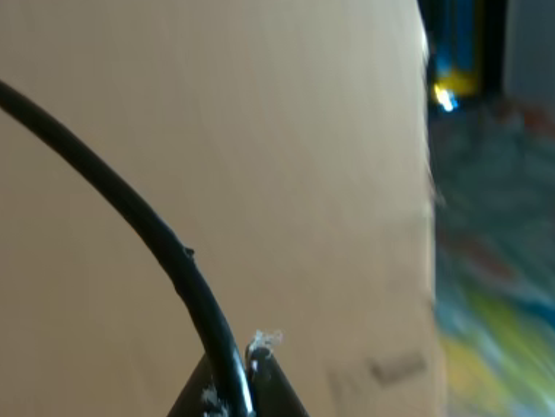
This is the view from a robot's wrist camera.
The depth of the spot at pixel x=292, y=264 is 18.5 inches.
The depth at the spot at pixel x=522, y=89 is 73.9 inches.
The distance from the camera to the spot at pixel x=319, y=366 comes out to 21.8 inches.
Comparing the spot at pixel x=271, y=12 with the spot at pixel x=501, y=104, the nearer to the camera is the spot at pixel x=271, y=12.
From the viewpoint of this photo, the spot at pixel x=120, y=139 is 13.8 inches away.
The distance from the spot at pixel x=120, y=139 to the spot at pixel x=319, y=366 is 13.9 inches.
